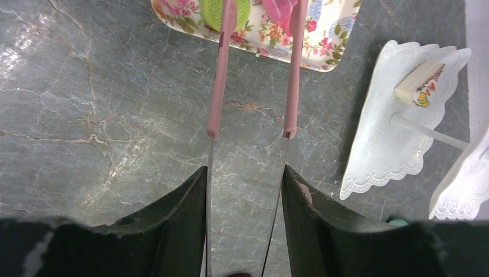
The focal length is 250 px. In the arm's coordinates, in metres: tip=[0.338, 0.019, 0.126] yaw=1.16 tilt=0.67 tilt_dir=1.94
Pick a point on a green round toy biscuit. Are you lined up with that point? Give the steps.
Green round toy biscuit: at (214, 15)
Where the gripper would land if lowered straight down: (186, 115)
Error right in the image: about 0.029 m
Error up in the image: about 0.086 m
Image right, in the arm's axes = (cos(yaw), sin(yaw)) = (cos(1.16), sin(1.16)) = (0.399, 0.917)
Image up, in the arm's axes = (-sin(yaw), cos(yaw)) = (-0.917, 0.399)
Move = error right * image right + error up * image up = 0.029 * (0.399, 0.917) + 0.086 * (-0.917, 0.399) = (-0.067, 0.061) m
New position = tip + move = (0.338, 0.019) + (-0.067, 0.061) = (0.271, 0.080) m
Length of the move = sqrt((-0.067)^2 + 0.061^2) = 0.091 m
Lined up (within 0.02 m)? 0.091 >= 0.02, so no
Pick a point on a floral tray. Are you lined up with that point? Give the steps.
Floral tray: at (262, 38)
Where the gripper would land if lowered straight down: (186, 115)
Error right in the image: about 0.081 m
Error up in the image: about 0.066 m
Image right, in the arm's axes = (cos(yaw), sin(yaw)) = (cos(1.16), sin(1.16)) = (0.399, 0.917)
Image up, in the arm's axes = (-sin(yaw), cos(yaw)) = (-0.917, 0.399)
Move = error right * image right + error up * image up = 0.081 * (0.399, 0.917) + 0.066 * (-0.917, 0.399) = (-0.028, 0.101) m
New position = tip + move = (0.338, 0.019) + (-0.028, 0.101) = (0.310, 0.120) m
Length of the move = sqrt((-0.028)^2 + 0.101^2) = 0.105 m
Lined up (within 0.02 m)? 0.105 >= 0.02, so no
